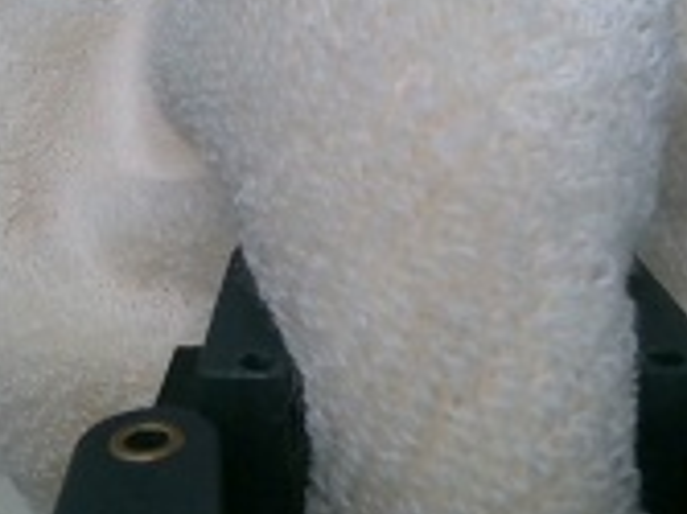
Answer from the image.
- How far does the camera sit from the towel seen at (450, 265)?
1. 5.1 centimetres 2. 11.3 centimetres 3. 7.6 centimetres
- 3. 7.6 centimetres
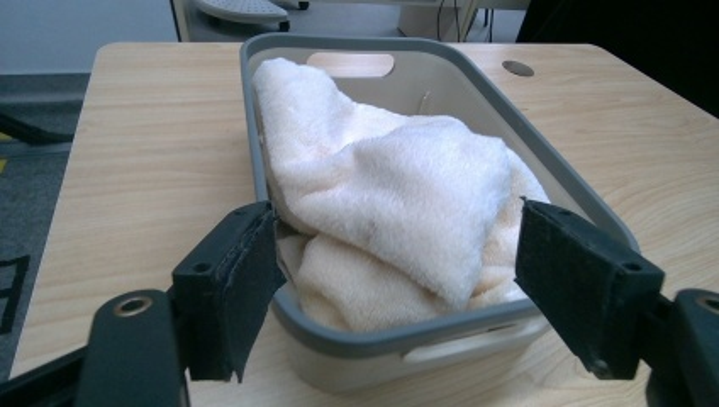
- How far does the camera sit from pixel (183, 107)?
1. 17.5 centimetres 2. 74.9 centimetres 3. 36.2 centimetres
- 3. 36.2 centimetres
